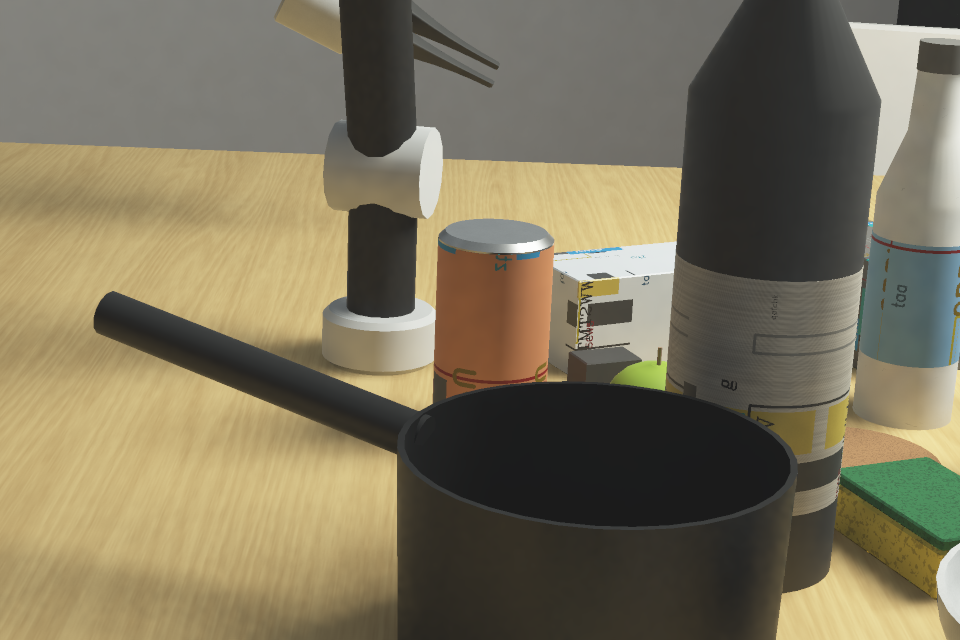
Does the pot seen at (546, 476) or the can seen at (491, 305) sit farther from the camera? the can
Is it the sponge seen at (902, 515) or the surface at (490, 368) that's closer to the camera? the sponge seen at (902, 515)
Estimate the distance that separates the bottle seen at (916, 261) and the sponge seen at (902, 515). approx. 8.8 in
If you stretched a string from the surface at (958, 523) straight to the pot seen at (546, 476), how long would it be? approx. 7.9 in
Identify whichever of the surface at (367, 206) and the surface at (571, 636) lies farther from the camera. the surface at (367, 206)
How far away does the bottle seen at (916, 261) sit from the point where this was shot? approx. 39.8 in
